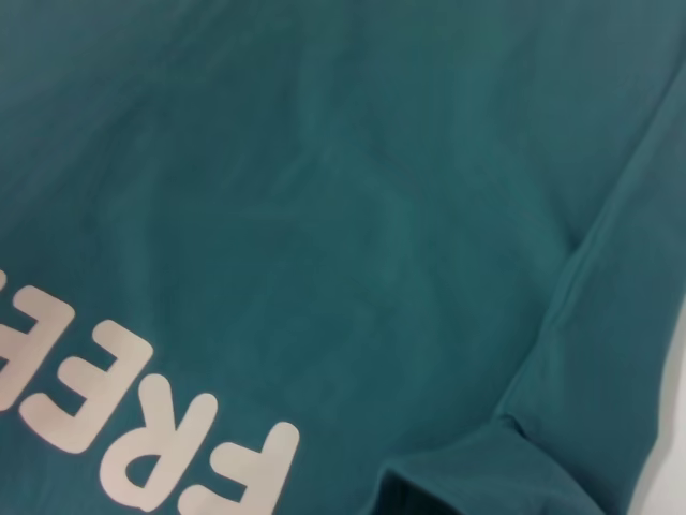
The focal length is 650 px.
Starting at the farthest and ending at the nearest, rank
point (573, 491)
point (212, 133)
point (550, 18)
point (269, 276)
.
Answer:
point (550, 18) → point (212, 133) → point (269, 276) → point (573, 491)

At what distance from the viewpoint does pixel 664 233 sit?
31.1 centimetres

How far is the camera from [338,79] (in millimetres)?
365

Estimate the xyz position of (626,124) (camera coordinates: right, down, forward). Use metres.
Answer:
(0.146, -0.071, 0.346)

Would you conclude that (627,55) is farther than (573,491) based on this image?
Yes

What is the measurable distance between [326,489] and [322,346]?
0.060 m

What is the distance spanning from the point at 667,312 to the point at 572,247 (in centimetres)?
4.9

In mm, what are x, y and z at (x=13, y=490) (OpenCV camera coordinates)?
(-130, 89, 254)

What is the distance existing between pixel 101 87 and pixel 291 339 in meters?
0.188

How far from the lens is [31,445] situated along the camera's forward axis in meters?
0.263

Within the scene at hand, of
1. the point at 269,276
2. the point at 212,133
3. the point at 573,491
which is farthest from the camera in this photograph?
the point at 212,133

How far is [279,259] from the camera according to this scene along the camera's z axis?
30.6 centimetres

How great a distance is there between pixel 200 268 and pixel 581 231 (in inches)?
7.16

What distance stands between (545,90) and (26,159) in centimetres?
27.8

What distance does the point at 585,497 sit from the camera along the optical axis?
0.243m

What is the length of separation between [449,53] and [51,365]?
0.265 m

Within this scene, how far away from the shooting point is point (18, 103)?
35.7cm

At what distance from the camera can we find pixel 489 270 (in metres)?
0.302

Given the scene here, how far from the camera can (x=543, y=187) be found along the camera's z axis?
32.7cm

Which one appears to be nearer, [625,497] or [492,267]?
[625,497]

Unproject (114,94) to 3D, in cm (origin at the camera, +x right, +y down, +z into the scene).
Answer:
(-12.9, -9.1, 35.9)

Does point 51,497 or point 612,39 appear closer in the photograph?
point 51,497

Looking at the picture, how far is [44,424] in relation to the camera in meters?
0.267
